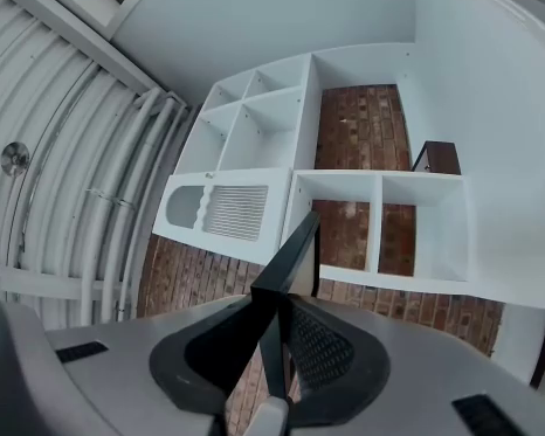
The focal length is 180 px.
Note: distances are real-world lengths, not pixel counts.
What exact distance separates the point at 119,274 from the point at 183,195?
46.36 inches

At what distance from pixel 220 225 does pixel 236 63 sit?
3.914 ft

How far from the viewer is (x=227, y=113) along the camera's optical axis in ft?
2.743

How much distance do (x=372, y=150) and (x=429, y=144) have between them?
35.2cm

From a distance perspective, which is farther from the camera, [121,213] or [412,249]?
[121,213]

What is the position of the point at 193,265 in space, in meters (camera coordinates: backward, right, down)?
(-1.006, -0.475, 0.294)

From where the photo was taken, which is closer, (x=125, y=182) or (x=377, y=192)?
(x=377, y=192)

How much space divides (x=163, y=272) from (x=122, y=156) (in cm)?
88.2

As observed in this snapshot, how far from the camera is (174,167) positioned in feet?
4.506

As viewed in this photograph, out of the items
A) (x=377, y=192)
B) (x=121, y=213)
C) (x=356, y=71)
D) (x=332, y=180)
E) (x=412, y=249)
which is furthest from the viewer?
(x=121, y=213)

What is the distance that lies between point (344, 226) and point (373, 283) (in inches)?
14.69

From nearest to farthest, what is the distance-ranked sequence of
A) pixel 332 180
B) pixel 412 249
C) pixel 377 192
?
1. pixel 377 192
2. pixel 332 180
3. pixel 412 249

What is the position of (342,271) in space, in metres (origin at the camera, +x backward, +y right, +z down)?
(-0.412, 0.170, 0.134)

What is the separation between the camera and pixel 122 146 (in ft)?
3.231

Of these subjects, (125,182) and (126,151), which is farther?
(125,182)

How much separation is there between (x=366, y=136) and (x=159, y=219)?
108.4 cm

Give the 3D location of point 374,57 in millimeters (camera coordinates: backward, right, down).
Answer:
(-592, 503, -770)

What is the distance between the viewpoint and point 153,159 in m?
1.270

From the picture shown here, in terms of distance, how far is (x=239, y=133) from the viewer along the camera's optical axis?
75.6cm

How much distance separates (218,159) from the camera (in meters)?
1.034

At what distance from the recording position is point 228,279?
88.5 centimetres

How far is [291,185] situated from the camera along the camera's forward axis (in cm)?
52.6

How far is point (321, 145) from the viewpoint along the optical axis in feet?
2.803
